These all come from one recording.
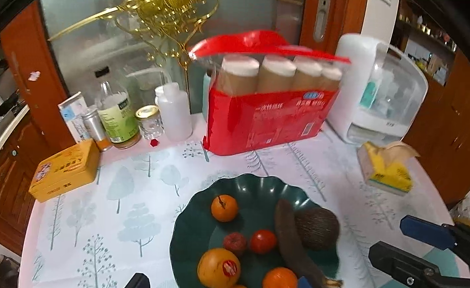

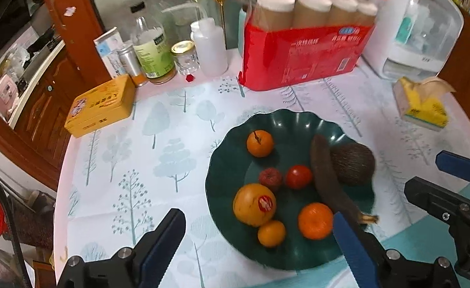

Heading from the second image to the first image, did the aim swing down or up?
Up
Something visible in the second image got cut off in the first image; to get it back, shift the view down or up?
Down
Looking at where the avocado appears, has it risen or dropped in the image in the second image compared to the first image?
Risen
